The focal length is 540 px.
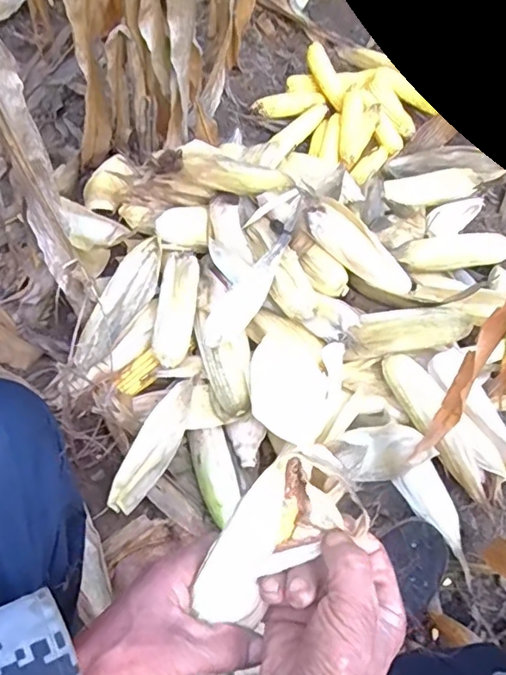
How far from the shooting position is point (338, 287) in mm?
894

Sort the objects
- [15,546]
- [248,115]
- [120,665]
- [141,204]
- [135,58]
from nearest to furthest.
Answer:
[120,665], [15,546], [135,58], [141,204], [248,115]

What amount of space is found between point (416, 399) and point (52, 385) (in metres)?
0.564

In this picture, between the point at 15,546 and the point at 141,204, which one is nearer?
the point at 15,546

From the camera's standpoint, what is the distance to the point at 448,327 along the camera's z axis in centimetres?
85.2

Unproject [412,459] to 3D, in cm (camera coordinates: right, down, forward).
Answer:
(23.9, 18.3, 81.1)

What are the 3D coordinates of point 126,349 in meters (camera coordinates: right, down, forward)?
(-0.202, 0.020, 0.861)

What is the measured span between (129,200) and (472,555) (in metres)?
0.807

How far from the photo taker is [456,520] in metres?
0.770

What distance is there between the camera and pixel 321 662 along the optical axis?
1.017 feet

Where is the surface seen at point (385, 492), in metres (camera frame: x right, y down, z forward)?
(0.205, 0.240, 0.834)

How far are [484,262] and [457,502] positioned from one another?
1.577 ft

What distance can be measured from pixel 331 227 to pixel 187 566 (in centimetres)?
61.2

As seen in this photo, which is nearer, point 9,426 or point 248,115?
point 9,426

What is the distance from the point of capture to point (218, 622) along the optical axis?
36.6 centimetres

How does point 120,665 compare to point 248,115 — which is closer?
point 120,665

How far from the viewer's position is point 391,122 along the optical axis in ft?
4.210

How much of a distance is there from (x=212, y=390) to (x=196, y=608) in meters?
0.476

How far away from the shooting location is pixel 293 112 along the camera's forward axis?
49.69 inches

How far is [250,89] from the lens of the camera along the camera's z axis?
130.6 cm

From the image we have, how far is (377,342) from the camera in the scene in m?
0.876

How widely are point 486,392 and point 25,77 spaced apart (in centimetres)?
119.8

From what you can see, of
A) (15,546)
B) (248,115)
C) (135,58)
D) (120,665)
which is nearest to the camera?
(120,665)
